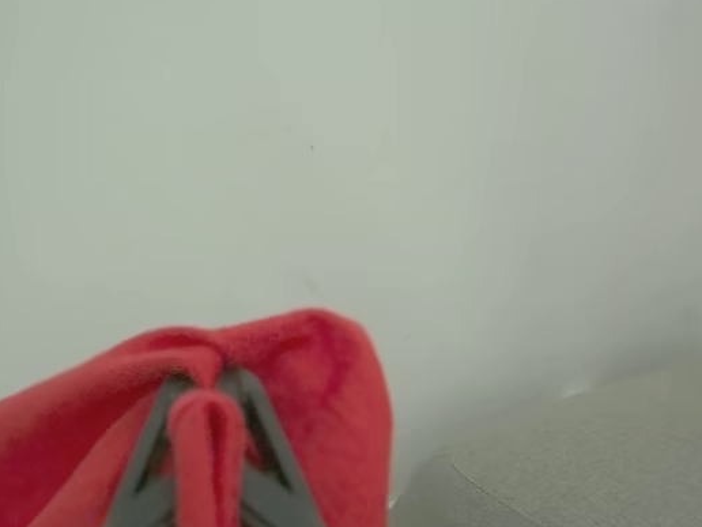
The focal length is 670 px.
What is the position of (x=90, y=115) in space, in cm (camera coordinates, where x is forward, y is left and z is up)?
(58.9, 23.4, 13.7)

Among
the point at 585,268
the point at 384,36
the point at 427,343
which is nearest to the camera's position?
the point at 384,36

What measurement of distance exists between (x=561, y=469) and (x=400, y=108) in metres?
0.427

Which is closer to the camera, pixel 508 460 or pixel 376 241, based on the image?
pixel 508 460

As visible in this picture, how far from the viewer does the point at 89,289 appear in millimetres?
622

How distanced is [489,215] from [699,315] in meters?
0.665

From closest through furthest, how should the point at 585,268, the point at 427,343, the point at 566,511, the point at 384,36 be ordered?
the point at 566,511, the point at 384,36, the point at 427,343, the point at 585,268

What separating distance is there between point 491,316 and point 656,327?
0.451 metres

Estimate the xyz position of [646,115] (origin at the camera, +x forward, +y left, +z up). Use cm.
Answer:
(112.2, -42.5, 21.3)

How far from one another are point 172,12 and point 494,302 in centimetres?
61.3

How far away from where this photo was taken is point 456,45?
846mm

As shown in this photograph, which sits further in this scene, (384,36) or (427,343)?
(427,343)

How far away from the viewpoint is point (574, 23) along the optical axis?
965mm

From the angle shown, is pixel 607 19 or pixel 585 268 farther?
pixel 585 268

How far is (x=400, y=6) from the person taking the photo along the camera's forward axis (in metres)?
0.784

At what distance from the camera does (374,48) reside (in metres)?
0.774

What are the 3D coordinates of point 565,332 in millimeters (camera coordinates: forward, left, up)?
(1149, -332, -114)

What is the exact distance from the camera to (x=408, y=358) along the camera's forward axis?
3.084 feet

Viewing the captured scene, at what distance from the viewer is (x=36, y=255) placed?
0.582 metres

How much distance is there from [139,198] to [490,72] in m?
0.477

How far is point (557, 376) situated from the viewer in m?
1.171

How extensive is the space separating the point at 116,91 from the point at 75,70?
0.042 metres

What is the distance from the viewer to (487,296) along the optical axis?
1005 millimetres
